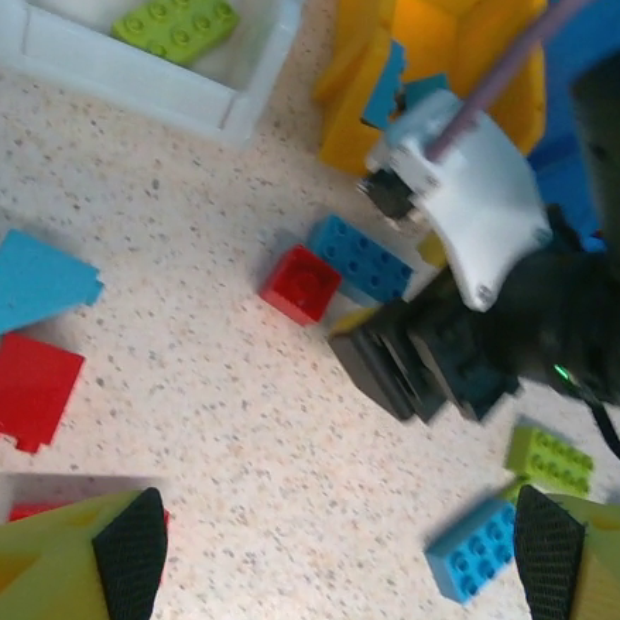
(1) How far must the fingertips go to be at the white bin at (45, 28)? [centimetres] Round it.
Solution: The white bin at (45, 28) is 24 centimetres away.
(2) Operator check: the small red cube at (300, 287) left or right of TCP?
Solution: That's left.
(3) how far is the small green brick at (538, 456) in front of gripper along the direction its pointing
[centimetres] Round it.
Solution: It's 22 centimetres.
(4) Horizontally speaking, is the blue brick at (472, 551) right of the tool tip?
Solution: Yes.
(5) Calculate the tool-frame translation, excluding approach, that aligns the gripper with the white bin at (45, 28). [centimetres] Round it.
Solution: The in-plane displacement from the gripper axis to the white bin at (45, 28) amounts to 13 centimetres to the left and 8 centimetres up.
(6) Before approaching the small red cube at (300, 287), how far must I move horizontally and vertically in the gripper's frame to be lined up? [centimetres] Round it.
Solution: In the tool frame, pointing the fingers straight at the small red cube at (300, 287) calls for a shift of 2 centimetres to the left and 5 centimetres down.
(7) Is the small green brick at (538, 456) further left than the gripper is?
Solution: No.
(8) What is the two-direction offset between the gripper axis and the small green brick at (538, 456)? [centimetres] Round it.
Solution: The gripper should go 13 centimetres to the right and 17 centimetres down.
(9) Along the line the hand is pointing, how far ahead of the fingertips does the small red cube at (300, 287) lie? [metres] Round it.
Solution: Still 0.20 metres.
